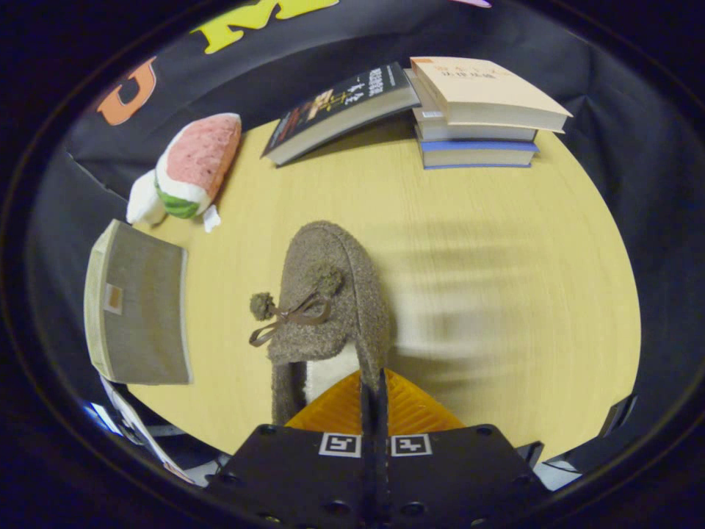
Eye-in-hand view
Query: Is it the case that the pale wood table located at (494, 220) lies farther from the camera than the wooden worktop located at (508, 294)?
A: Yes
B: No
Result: A: Yes
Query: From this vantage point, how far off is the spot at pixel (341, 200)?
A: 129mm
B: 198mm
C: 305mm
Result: C: 305mm
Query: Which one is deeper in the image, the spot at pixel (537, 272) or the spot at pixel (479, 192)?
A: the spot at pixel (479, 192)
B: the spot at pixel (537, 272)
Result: A: the spot at pixel (479, 192)
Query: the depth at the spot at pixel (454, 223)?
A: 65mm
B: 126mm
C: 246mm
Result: C: 246mm
